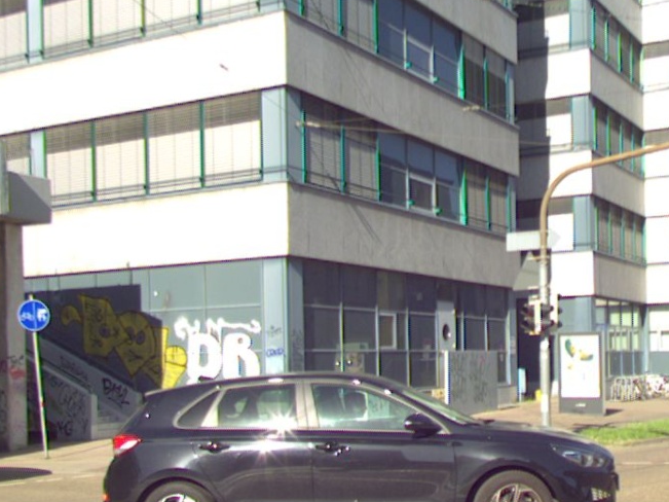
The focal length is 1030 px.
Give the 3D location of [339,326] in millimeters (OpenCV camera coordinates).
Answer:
(155, 1801, 25229)

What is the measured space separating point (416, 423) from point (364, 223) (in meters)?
18.3

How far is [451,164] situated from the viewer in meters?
31.3

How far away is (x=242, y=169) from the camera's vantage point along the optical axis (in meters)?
24.3

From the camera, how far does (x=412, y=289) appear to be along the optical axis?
28768 millimetres

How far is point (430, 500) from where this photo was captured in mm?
7683

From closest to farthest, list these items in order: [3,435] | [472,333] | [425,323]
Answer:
[3,435]
[425,323]
[472,333]

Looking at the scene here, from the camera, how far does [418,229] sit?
2867cm

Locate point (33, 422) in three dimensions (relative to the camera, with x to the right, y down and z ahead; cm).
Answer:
(-707, 395, 2466)

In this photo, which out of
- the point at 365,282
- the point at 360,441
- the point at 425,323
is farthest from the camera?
the point at 425,323

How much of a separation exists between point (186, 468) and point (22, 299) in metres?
16.3

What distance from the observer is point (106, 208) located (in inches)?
1046

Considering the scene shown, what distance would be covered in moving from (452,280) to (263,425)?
22616 mm

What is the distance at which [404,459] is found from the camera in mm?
7718

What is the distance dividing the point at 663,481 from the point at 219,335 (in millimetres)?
13059

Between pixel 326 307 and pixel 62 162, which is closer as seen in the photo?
pixel 326 307

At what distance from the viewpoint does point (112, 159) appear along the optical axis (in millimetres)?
26560

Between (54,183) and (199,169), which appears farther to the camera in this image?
(54,183)

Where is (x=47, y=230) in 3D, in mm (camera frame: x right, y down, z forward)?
(-6151, -376, 22926)

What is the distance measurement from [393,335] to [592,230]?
1444cm

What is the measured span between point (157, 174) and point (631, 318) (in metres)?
24.8

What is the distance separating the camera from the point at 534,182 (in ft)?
131

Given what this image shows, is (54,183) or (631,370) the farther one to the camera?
(631,370)
